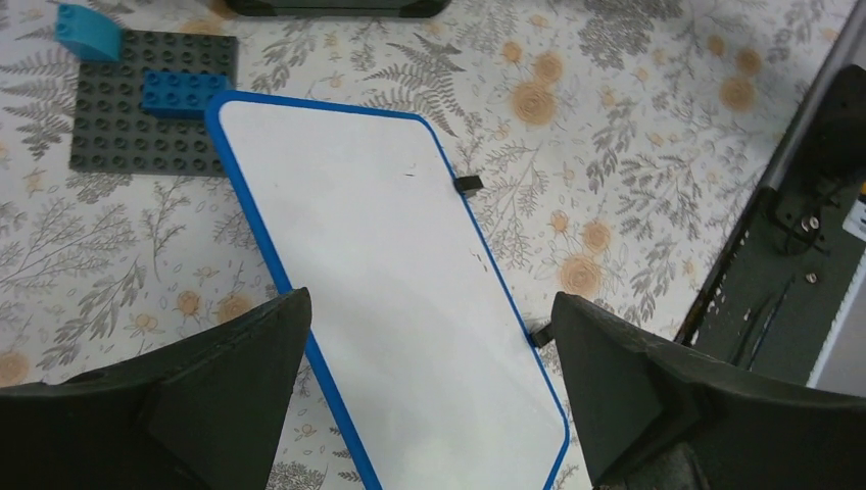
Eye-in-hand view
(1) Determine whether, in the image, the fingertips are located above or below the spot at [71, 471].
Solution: Above
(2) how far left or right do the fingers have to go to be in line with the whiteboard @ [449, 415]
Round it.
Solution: Right 0.01 m
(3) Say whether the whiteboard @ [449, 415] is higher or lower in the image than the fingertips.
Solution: Lower
